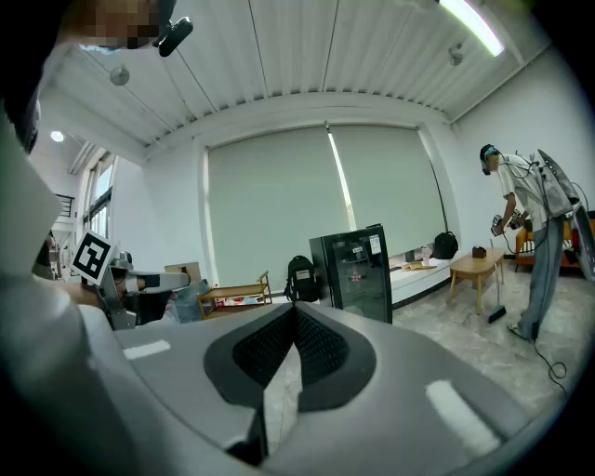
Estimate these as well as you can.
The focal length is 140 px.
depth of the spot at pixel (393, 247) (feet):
5.3
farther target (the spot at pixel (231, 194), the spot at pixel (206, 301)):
spot at pixel (231, 194)
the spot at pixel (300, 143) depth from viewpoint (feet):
5.5
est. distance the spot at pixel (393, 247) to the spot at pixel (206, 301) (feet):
7.6
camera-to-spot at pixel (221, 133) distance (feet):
5.1
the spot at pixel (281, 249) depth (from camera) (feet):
5.3
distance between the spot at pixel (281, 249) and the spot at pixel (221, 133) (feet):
5.8
